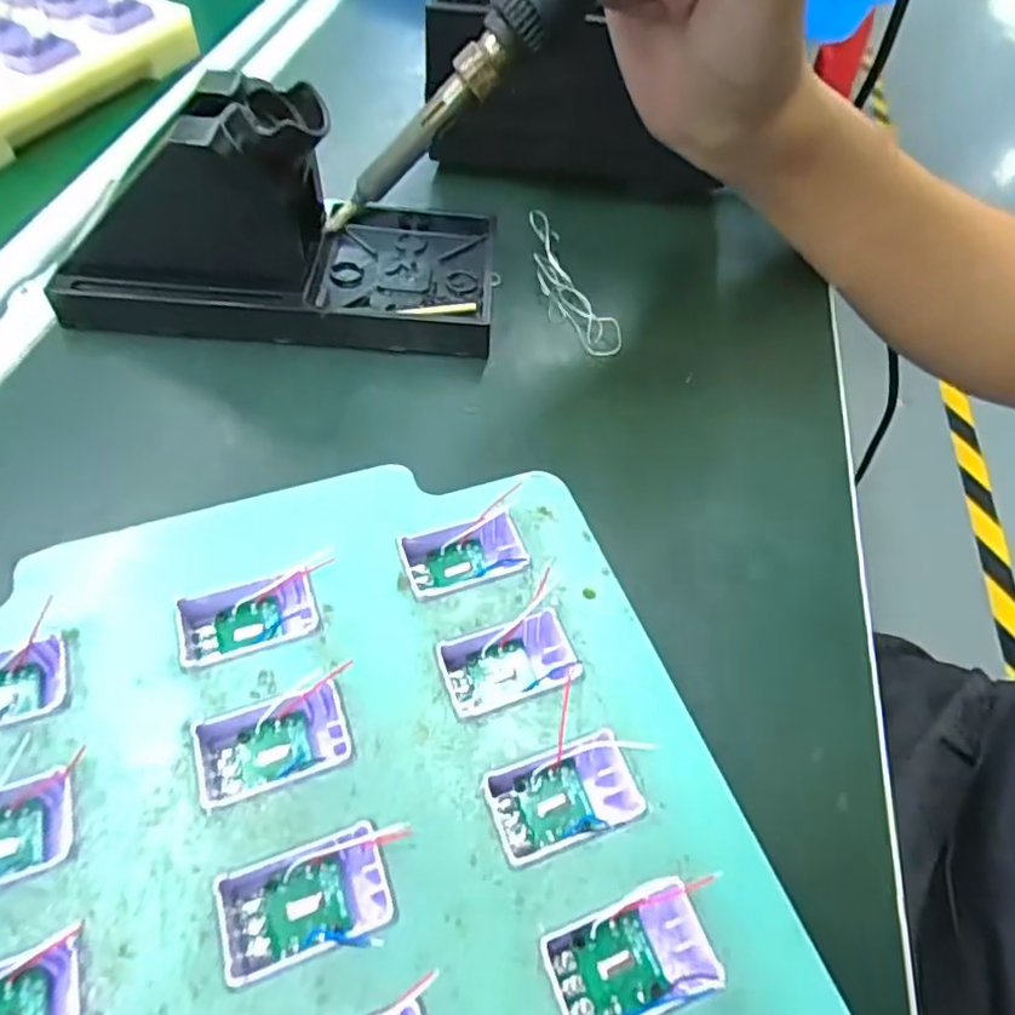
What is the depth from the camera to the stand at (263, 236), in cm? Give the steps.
Edge pixels: (45, 290), (490, 321)
Actual size across the line of sight ~ 16.3 cm
Apparent size = sqrt((490 - 45)**2 + (321 - 290)**2) = 446 px
Focal length ~ 700 px
Distance = focal length * actual size / apparent size = 700 * 16.3 / 446 = 25.6 cm
